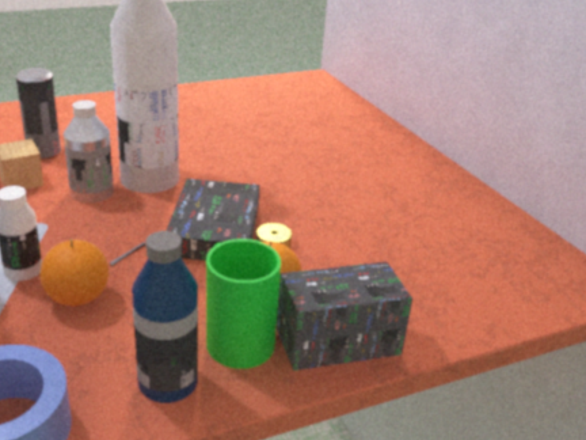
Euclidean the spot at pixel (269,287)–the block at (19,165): 47.9 cm
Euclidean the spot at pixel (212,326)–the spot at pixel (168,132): 35.7 cm
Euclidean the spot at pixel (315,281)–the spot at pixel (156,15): 41.0 cm
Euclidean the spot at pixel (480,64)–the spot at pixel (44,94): 65.3 cm
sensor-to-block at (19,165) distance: 90.9 cm
